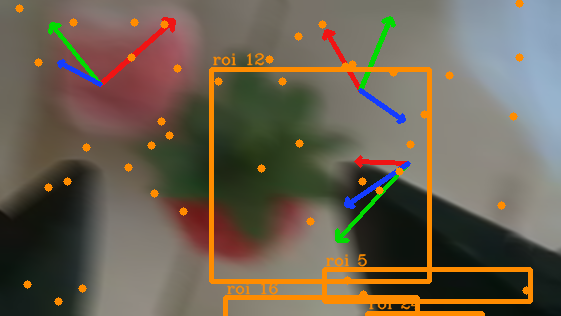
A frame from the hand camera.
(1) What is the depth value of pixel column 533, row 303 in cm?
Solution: I'd say 6.8cm.
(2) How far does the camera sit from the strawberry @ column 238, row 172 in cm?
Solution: I'd say 12.6cm.
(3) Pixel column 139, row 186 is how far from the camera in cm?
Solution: It's 14.0cm away.
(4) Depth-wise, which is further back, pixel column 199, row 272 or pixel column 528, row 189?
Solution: It's pixel column 528, row 189.
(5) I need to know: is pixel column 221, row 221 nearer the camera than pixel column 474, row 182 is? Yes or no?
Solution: Yes.
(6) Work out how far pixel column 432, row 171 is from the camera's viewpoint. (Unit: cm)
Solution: Depth: 16.9cm.
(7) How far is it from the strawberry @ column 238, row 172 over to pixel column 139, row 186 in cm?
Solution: ~2.8cm
